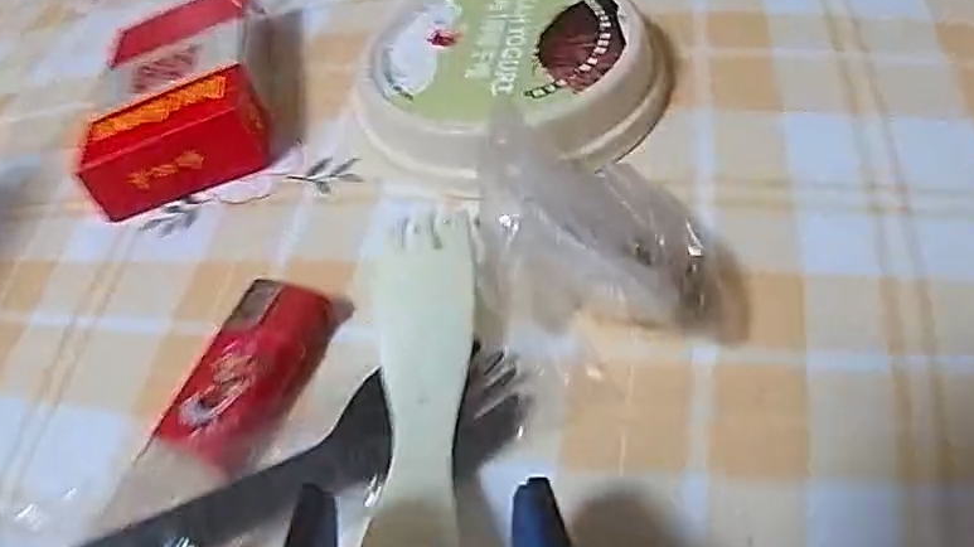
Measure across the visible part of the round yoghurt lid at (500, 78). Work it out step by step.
Real size ≈ 8.3 cm
Edges: (355, 103), (657, 52)
Size in pixels = √((657 − 355)² + (103 − 52)²) = 306 px
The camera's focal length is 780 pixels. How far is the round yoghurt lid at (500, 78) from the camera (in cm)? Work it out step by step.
Depth = focal length × real size ÷ size in pixels = 780 × 8.3 ÷ 306 = 21.2 cm
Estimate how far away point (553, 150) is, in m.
0.180
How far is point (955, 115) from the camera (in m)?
0.169
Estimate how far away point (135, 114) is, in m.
0.223
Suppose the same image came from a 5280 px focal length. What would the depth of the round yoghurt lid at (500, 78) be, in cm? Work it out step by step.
Depth = focal length × real size ÷ size in pixels = 5280 × 8.3 ÷ 306 = 143.2 cm
